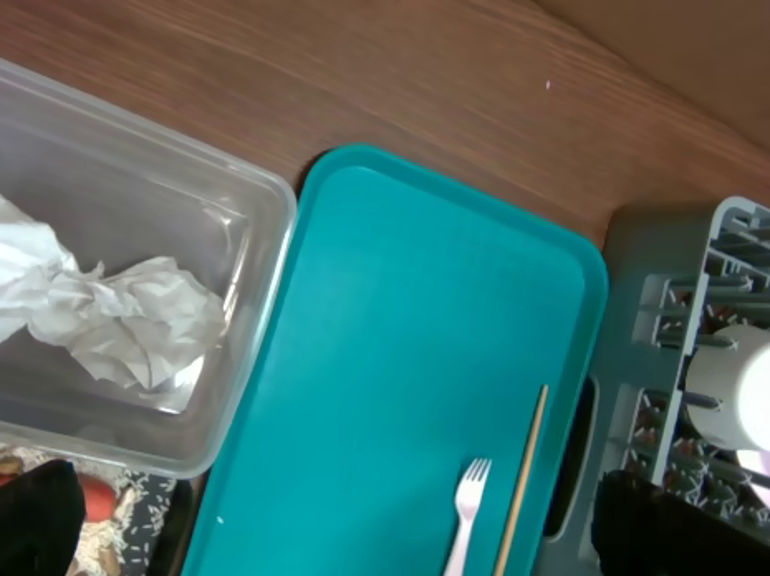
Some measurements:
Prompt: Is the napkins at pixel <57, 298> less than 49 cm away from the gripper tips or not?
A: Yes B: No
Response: A

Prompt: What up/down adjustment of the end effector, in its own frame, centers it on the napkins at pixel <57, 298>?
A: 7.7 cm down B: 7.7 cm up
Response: A

